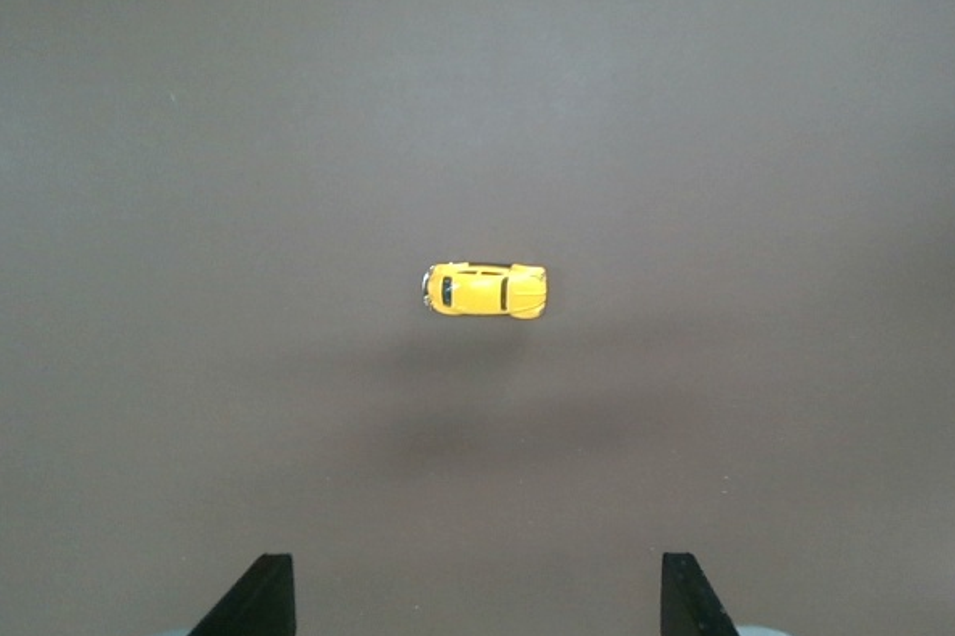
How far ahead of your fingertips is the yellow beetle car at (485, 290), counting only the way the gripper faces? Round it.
38 centimetres
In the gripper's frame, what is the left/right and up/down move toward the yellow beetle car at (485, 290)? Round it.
Left: 2 centimetres / up: 6 centimetres
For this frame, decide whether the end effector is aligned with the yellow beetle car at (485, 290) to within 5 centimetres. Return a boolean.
False
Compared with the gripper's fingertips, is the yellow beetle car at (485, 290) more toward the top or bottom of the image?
Top
